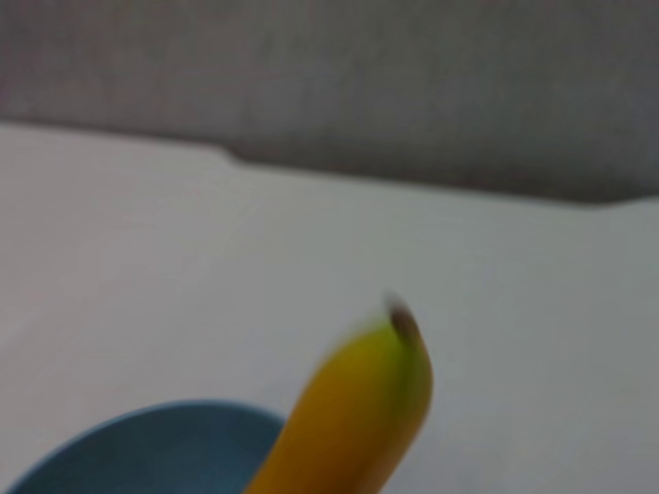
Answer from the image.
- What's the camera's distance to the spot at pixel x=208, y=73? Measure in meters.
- ~0.613 meters.
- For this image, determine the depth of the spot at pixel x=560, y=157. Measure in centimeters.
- ~52.1 centimeters.
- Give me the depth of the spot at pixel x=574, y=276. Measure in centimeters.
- ~41.1 centimeters.
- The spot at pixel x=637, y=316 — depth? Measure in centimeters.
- ~37.6 centimeters.
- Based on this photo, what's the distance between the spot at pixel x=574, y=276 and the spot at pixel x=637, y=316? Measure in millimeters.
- ~48 millimeters.
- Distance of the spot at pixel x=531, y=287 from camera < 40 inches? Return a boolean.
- True
